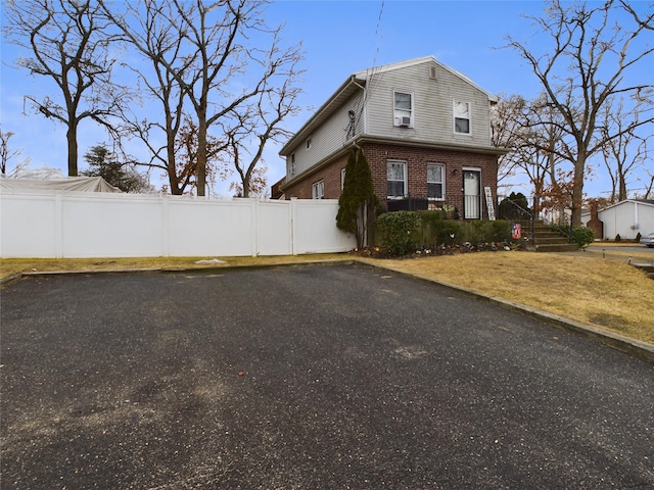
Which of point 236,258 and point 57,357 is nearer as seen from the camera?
point 57,357

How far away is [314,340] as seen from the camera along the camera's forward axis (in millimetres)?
3434

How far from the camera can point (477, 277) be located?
6.84m

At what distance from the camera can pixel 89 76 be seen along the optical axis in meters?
17.0

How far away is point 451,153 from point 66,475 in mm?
14526

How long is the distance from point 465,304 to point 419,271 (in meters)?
2.68

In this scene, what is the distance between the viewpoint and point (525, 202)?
14453mm

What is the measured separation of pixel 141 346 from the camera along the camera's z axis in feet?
10.5

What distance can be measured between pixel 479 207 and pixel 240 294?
38.4 ft

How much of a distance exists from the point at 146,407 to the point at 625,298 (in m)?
6.82

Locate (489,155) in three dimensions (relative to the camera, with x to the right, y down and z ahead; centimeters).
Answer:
(707, -388, 1445)

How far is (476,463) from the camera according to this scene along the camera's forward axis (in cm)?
175

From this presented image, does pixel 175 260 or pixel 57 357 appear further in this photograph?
pixel 175 260

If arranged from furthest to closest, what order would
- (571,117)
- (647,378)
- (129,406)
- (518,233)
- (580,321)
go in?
(571,117) > (518,233) > (580,321) > (647,378) > (129,406)

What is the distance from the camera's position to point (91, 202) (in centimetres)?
923

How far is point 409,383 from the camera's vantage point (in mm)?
2584

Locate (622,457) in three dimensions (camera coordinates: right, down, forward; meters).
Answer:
(1.63, 1.17, 1.83)

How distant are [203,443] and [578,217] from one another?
23536mm

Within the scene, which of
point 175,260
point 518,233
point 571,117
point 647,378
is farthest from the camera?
point 571,117

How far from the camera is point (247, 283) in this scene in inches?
251

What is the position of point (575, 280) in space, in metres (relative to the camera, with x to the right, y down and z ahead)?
(4.85, 0.69, 6.49)

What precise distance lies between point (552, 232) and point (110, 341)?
14.3 meters

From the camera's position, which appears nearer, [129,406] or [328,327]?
[129,406]
